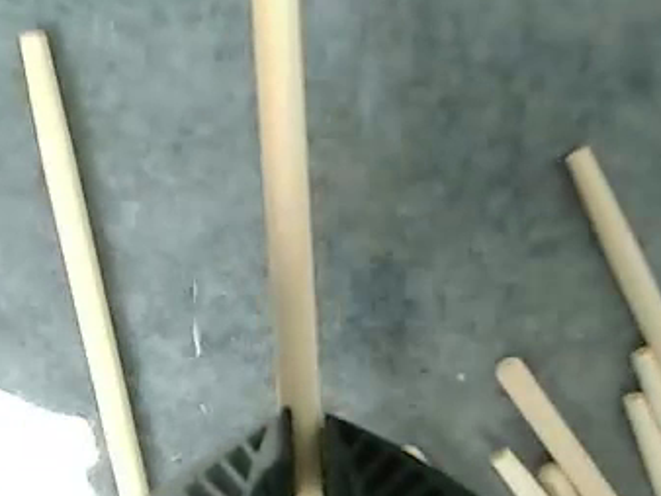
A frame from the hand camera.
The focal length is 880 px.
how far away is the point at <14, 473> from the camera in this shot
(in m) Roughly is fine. Roughly 0.17 metres.
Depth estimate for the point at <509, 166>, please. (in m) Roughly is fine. Roughly 0.16 metres.
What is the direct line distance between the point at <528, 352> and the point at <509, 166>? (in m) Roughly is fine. Roughly 0.04 metres.
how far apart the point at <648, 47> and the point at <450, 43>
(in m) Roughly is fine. Roughly 0.04 metres.
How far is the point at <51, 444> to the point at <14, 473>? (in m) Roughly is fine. Roughly 0.01 metres.
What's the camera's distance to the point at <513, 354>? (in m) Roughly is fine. Roughly 0.17 metres.
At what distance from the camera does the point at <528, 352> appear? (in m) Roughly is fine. Roughly 0.17 metres.
